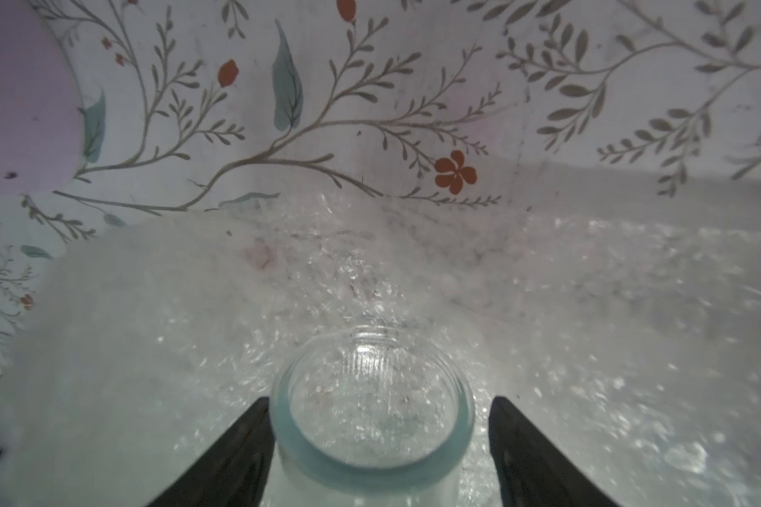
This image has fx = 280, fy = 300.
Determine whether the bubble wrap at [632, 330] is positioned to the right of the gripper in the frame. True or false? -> True.
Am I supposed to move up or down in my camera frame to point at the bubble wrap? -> Up.
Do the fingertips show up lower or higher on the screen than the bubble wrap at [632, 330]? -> Lower.
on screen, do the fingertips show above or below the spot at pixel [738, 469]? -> Above.
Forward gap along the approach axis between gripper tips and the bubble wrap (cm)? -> ~1.9 cm.
